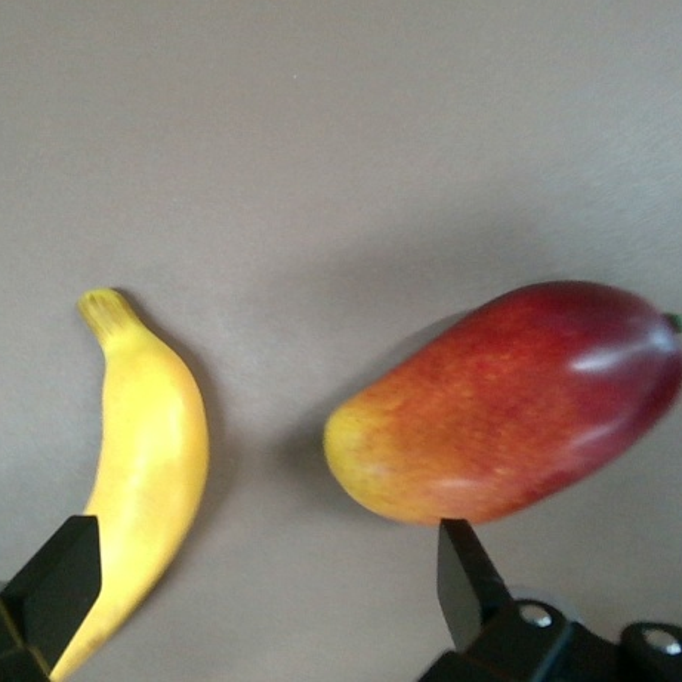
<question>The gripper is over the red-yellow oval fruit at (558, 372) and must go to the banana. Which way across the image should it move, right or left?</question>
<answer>Left</answer>
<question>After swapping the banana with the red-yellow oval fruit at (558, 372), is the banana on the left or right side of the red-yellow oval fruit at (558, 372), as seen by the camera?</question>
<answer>Right</answer>
